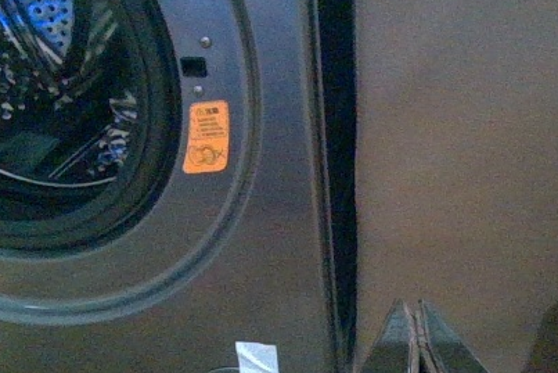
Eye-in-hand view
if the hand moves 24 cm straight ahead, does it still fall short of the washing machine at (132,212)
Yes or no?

Yes

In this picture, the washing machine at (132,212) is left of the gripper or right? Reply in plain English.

The answer is left.

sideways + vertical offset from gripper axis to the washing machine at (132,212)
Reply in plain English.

It's 20.5 cm left and 19.4 cm down.

